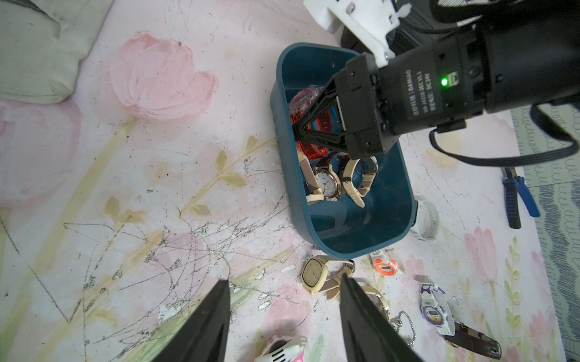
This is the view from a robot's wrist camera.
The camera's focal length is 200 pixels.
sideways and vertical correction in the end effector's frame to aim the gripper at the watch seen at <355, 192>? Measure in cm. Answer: 9.4 cm right and 5.5 cm down
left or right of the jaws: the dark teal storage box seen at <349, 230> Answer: right
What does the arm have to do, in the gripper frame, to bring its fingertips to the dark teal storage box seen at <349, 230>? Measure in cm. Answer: 9.0 cm right, 10.6 cm down and 16.2 cm forward
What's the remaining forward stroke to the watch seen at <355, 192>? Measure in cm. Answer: 17.4 cm
